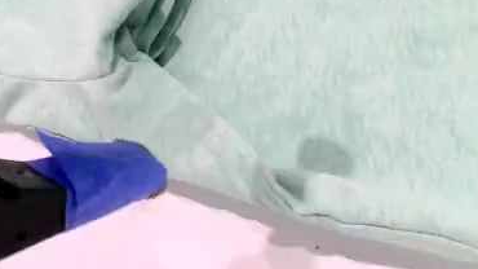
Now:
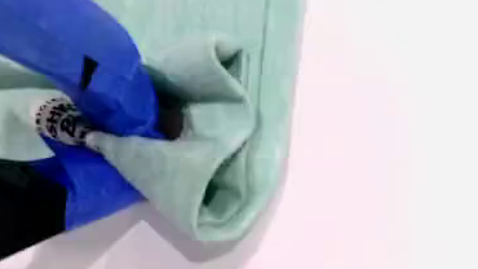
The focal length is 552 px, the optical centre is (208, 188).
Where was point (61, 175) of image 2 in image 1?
on the gripper
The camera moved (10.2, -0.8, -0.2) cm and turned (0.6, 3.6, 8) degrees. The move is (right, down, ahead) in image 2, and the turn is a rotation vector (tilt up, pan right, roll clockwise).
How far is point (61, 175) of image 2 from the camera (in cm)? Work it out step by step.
Match in image 1: it moves with the camera, so can't triangulate
Depth by eye ~ 9.8 cm
